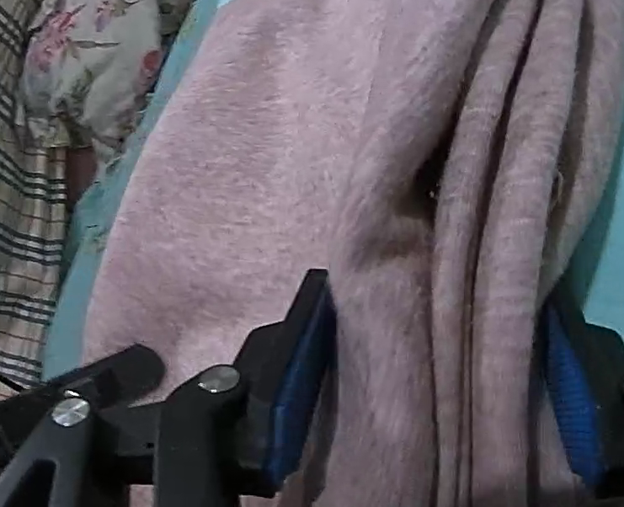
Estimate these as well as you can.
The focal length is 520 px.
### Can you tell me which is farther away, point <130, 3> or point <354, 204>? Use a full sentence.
Between point <130, 3> and point <354, 204>, the one lying at greater depth is point <130, 3>.

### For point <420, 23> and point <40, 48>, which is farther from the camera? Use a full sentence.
Between point <420, 23> and point <40, 48>, the one lying at greater depth is point <40, 48>.

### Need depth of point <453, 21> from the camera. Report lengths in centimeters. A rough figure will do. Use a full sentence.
The z-distance from the camera to point <453, 21> is 10 cm.

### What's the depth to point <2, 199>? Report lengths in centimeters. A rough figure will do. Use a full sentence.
The z-distance from the camera to point <2, 199> is 55 cm.

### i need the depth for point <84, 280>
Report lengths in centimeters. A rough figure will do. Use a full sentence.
The estimated depth of point <84, 280> from the camera is 52 cm.

